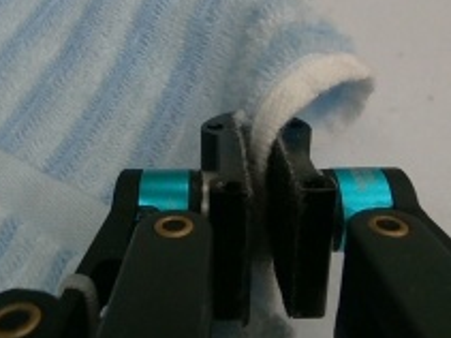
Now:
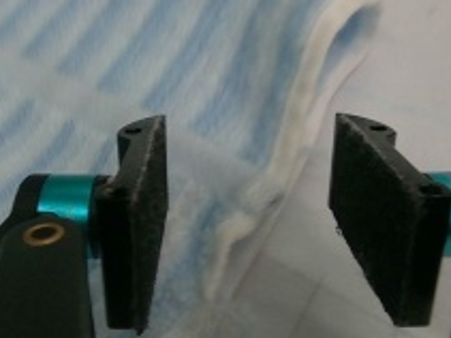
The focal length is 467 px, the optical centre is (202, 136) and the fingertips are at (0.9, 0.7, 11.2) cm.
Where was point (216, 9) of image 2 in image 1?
[191, 64]
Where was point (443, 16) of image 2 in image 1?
[441, 104]
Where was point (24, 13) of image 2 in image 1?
out of view
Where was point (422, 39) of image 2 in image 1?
[420, 131]
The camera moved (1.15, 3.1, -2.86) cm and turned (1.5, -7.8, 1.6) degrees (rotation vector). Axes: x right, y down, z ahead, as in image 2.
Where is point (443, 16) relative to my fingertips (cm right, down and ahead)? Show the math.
Match in image 1: (441, 104)
Lens distortion: small
With the camera's turn undone = (441, 104) rotated by (-1.5, 7.8, -1.6) degrees = (526, 106)
Disparity in y = 106 - 16 = 90 px
Pixels from centre = 106 - 136 = -30 px
Depth = (focal length × move down - pixels from centre × move ahead) / disparity = (467 × 3.1 - (-30) × (-2.86)) / 90 = (1447.7 - 85.8) / 90 = 1361.9 / 90 = 15.1 cm
Right of the camera = (x - centre x) × depth / focal length = (443 - 202) × 15.1 / 467 = 7.8 cm
Down from the camera = (y - centre y) × depth / focal length = (16 - 136) × 15.1 / 467 = -3.9 cm
Offset = (right, down, depth) - fingertips = (7.8, -3.9, 15.1) - (0.9, 0.7, 11.2) = (6.9, -4.6, 3.9) cm
If I closed now, would that point be between the fingertips? no
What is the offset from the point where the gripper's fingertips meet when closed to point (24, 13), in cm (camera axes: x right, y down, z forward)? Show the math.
Match in image 1: out of view, so can't triangulate
Estimated depth ≈ 19.1 cm
Right of the camera = (x - centre x) × depth / focal length = (24 - 202) × 19.1 / 467 = -7.3 cm
Down from the camera = (y - centre y) × depth / focal length = (13 - 136) × 19.1 / 467 = -5.0 cm
Offset = (right, down, depth) - fingertips = (-7.3, -5.0, 19.1) - (0.9, 0.7, 11.2) = (-8.2, -5.7, 7.9) cm
If I closed now, would that point be between the fingertips? no
